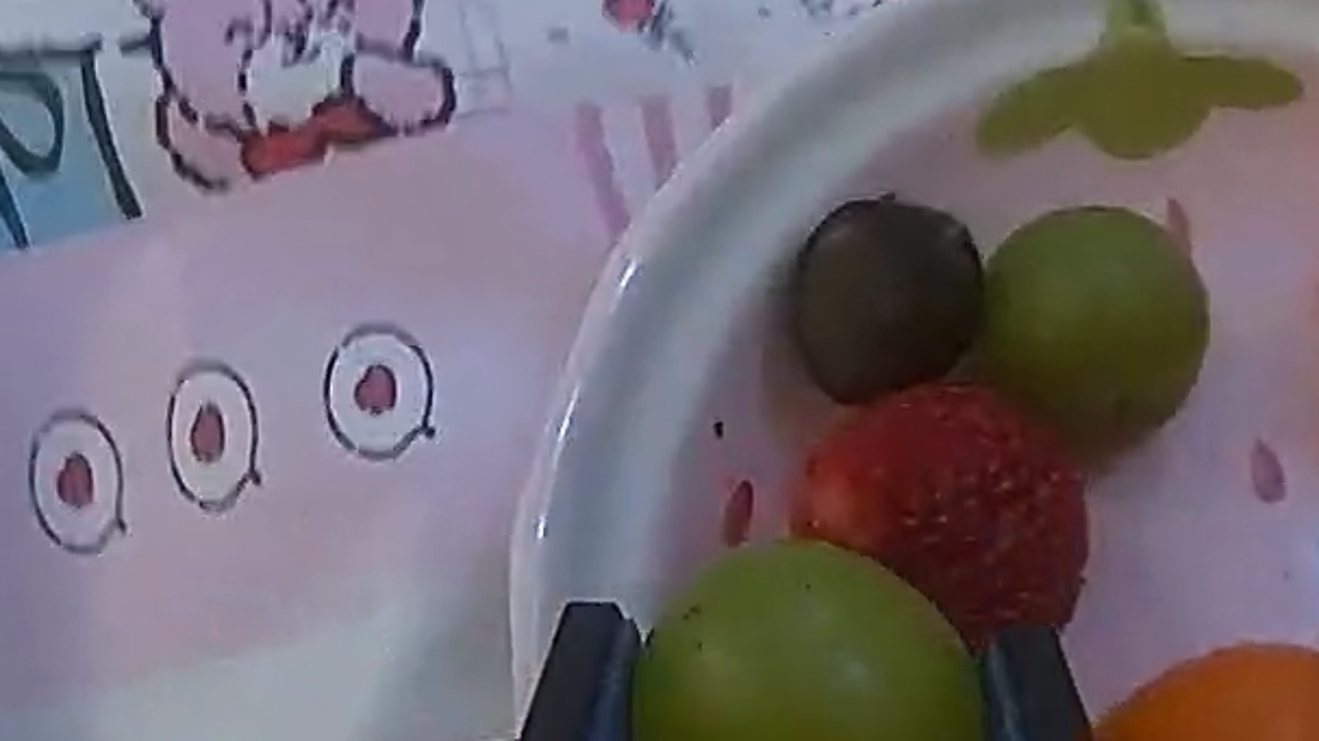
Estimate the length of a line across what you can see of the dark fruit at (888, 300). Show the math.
Real span ≈ 2.5 cm
Edge pixels: (783, 300), (985, 300)
Span in the image = 985 - 783 = 202 px
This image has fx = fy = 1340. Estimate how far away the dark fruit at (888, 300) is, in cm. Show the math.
Distance from the camera = focal length * real span / span in the image = 1340 * 2.5 / 202 = 16.6 cm
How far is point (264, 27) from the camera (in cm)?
17.6
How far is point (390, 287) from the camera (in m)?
0.167
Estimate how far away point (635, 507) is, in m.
0.154
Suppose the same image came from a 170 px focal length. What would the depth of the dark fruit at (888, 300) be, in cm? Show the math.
Distance from the camera = focal length * real span / span in the image = 170 * 2.5 / 202 = 2.1 cm
